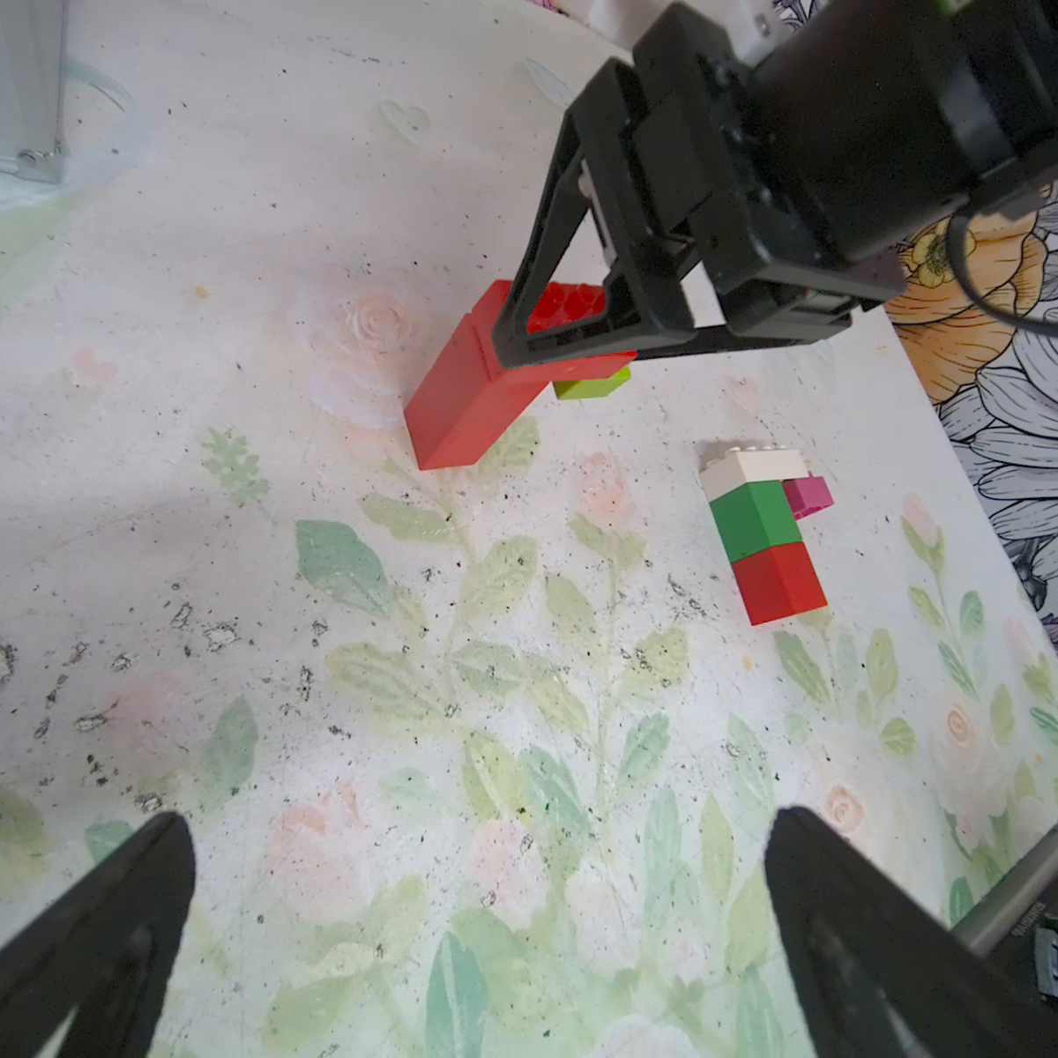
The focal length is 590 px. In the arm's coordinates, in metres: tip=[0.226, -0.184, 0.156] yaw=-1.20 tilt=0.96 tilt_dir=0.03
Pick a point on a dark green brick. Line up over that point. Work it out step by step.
Dark green brick: at (750, 512)
Spot straight below the gripper: (312, 813)
Gap right in the image ~ 0.240 m
Gap up in the image ~ 0.152 m
Image right, in the arm's axes = (cos(yaw), sin(yaw)) = (cos(-1.20), sin(-1.20)) = (0.362, -0.932)
Image up, in the arm's axes = (-sin(yaw), cos(yaw)) = (0.932, 0.362)
Move = gap right * image right + gap up * image up = 0.240 * (0.362, -0.932) + 0.152 * (0.932, 0.362) = (0.229, -0.169) m
Goal = tip + move = (0.226, -0.184) + (0.229, -0.169) = (0.455, -0.353) m
Length of the move = sqrt(0.229**2 + (-0.169)**2) = 0.285 m
Lined up before moving (within 0.02 m)? 0.285 >= 0.02, so no
